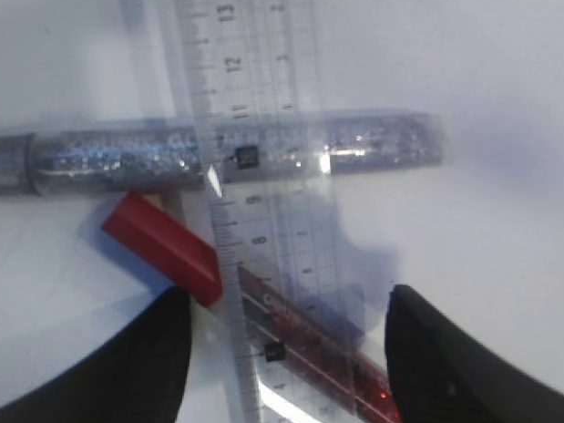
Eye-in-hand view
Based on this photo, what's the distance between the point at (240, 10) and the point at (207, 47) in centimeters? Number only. 1.2
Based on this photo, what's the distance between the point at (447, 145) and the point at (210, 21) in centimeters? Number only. 7.0
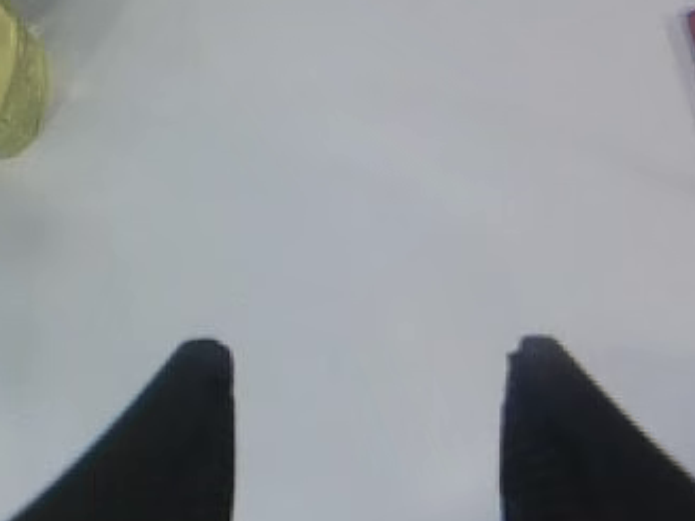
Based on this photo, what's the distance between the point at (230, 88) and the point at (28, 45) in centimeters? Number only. 8.8
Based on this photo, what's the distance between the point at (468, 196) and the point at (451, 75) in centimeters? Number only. 5.6
